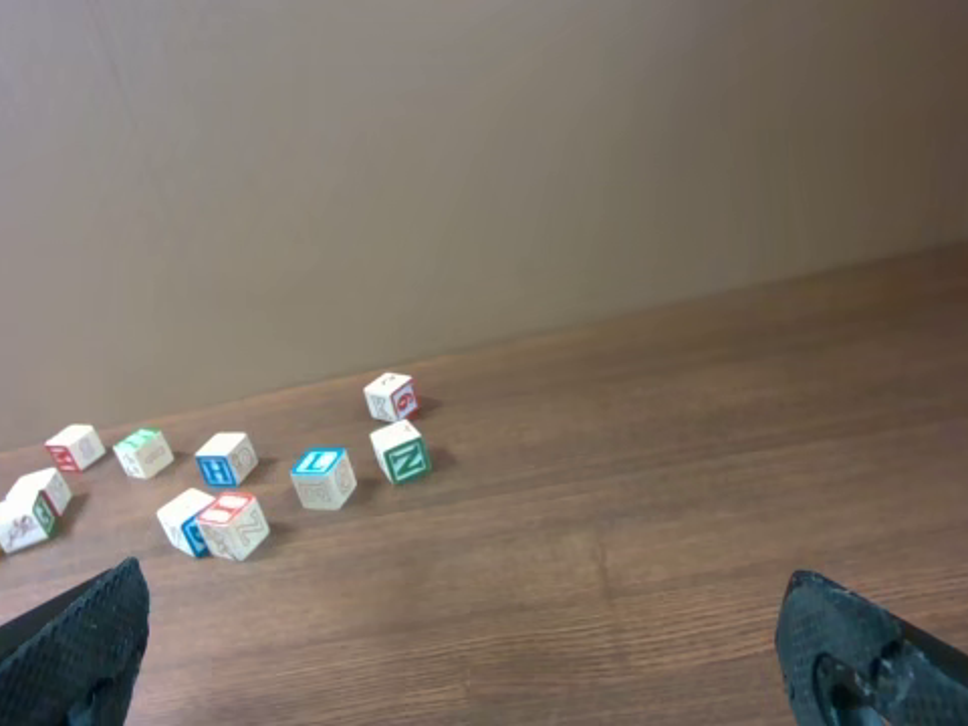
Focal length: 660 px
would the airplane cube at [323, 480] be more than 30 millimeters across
Yes
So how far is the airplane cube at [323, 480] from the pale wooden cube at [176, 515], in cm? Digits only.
9.8
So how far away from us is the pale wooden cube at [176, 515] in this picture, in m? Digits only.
0.427
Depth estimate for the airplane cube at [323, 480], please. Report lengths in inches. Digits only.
17.2
